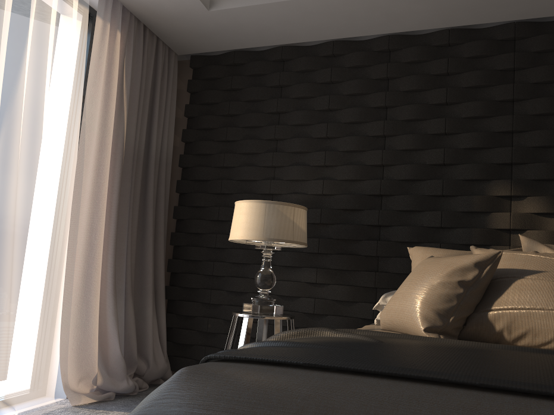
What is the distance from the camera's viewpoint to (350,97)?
11.7 ft

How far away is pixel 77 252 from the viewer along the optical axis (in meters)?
3.22

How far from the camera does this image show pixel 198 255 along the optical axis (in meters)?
3.88

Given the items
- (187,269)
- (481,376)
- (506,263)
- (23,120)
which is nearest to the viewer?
(481,376)

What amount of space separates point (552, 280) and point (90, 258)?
2.56 meters

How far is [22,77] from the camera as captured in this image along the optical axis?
2.77 meters

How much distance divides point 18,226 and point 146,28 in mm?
1732

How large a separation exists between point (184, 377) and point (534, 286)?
1383 millimetres

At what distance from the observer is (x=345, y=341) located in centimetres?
170

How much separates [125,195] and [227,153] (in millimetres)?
803

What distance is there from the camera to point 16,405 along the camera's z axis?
2.91 m

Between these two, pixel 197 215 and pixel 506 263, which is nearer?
pixel 506 263

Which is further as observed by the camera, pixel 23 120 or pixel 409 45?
pixel 409 45

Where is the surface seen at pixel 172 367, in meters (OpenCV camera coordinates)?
(-0.75, 1.14, 3.83)

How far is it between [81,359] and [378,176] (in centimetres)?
214

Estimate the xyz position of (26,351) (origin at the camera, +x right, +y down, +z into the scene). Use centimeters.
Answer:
(-132, 76, 291)

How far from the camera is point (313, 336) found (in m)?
1.87

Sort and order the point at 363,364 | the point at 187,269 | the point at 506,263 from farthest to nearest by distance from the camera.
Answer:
the point at 187,269, the point at 506,263, the point at 363,364

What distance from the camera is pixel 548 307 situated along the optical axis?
189 centimetres

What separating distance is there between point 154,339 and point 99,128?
146cm

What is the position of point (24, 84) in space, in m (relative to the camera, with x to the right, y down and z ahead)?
(-1.27, -0.62, 2.78)

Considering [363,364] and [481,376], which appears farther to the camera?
[363,364]

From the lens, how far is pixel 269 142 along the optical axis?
380 cm
